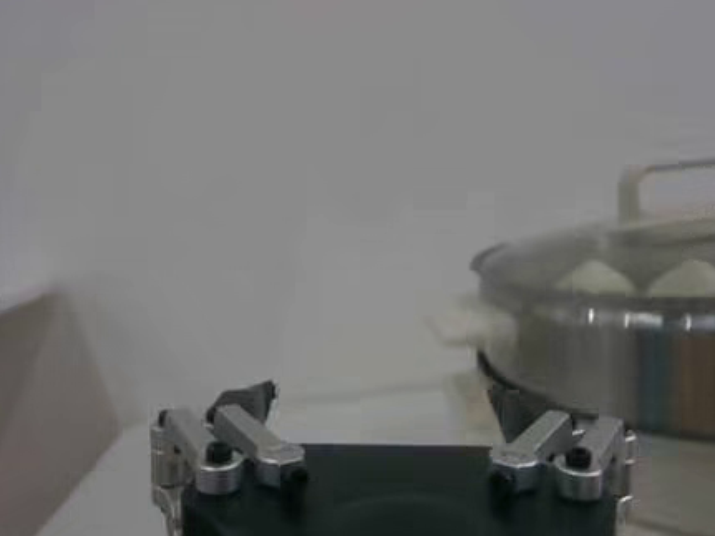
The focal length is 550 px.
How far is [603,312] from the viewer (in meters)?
0.281

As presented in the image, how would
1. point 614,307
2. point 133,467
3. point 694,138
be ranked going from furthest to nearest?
1. point 694,138
2. point 133,467
3. point 614,307

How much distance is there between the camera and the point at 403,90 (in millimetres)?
680

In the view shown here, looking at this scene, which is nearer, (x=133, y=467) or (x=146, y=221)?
(x=133, y=467)

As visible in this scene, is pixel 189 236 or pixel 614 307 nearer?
pixel 614 307

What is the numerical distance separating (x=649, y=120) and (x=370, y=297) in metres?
0.416

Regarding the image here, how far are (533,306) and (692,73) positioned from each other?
0.528 meters

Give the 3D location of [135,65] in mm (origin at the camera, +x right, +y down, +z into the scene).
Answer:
(-277, -251, 674)

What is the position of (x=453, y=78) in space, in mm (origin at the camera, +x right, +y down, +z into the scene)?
(120, -237, 678)

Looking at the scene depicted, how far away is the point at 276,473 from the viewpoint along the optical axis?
151 millimetres

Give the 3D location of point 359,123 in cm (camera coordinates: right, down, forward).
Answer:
(0.2, -18.2, 68.6)

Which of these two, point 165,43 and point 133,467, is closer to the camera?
point 133,467

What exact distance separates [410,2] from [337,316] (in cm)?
40.3

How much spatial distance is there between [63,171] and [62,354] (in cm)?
23.8

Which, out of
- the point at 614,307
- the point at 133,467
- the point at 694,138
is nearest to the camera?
the point at 614,307

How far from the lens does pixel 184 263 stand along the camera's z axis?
706 millimetres

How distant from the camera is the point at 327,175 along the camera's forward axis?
27.31 inches

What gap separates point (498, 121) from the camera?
2.248 feet

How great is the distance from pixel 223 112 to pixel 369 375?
0.387 meters

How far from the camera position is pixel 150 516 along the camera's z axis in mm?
521

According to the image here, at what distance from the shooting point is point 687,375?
0.852ft

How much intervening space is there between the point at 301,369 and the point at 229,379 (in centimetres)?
9.6

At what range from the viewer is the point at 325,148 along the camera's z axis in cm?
68.9
